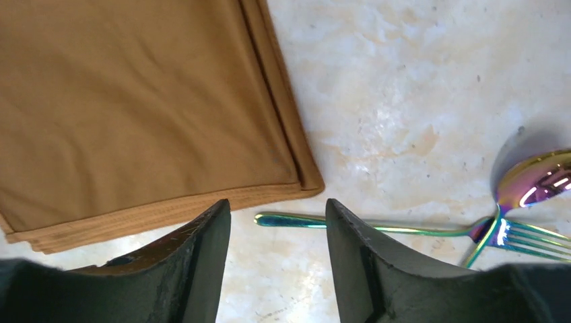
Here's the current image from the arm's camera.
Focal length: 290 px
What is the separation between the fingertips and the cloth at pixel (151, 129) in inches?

4.1 in.

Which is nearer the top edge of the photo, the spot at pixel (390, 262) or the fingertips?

The fingertips.

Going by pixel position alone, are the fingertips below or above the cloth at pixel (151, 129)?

Below.

